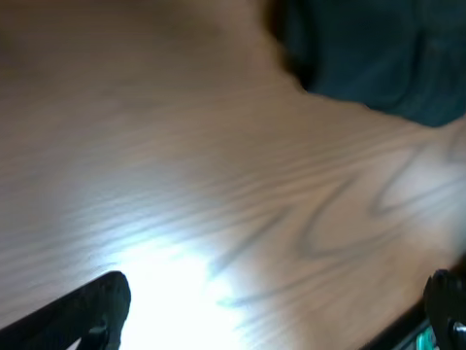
Looking at the gripper, is the black fabric at pixel x=385, y=53 off to its left or its right? Format: JSON Answer: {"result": "right"}
How far in the gripper's pointing direction does the black fabric at pixel x=385, y=53 lie beyond the fingertips in inches? Format: JSON Answer: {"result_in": 7.8}
